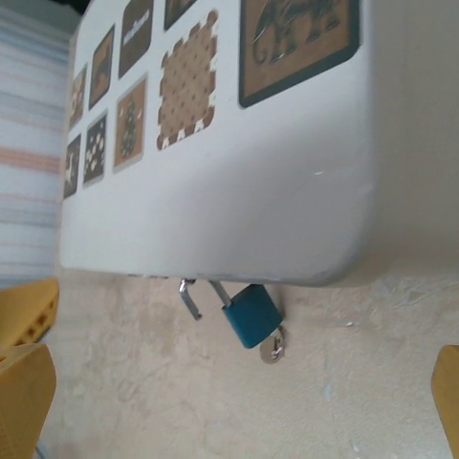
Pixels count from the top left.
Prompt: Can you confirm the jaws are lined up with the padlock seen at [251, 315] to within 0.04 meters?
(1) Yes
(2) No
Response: (2) No

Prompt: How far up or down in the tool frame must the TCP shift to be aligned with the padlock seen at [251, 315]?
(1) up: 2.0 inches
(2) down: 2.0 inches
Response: (2) down: 2.0 inches

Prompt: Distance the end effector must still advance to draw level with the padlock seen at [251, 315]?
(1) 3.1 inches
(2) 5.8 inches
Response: (1) 3.1 inches

